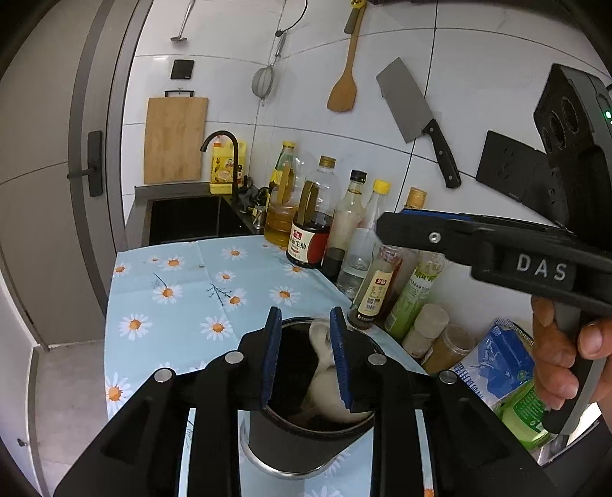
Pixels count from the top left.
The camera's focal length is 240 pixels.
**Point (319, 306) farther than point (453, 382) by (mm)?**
391 mm.

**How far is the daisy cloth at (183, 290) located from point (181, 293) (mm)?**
8 mm.

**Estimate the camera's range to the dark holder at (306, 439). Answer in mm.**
102 mm.

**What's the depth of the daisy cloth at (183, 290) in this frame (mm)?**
407 mm.

